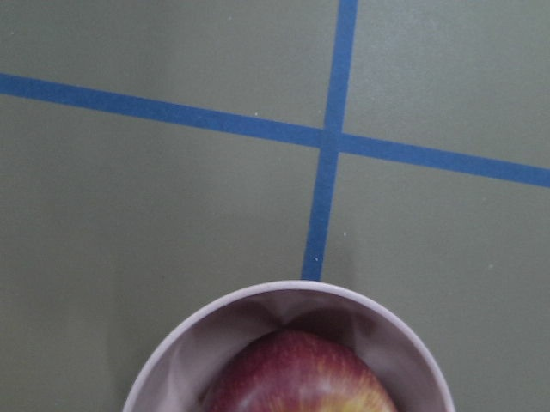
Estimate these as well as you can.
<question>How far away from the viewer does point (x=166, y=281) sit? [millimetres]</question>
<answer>Around 199 mm</answer>
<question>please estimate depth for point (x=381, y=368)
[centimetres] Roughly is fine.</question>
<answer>Around 17 cm</answer>
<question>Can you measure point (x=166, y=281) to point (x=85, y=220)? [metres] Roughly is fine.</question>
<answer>Around 0.05 m</answer>
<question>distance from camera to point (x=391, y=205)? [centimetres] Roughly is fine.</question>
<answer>Around 21 cm</answer>
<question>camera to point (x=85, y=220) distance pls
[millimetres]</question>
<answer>Around 198 mm</answer>
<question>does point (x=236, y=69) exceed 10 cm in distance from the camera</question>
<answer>Yep</answer>
